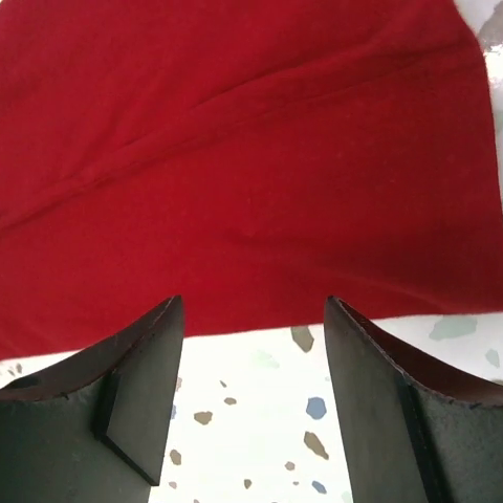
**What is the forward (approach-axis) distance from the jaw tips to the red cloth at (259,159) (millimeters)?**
83 millimeters

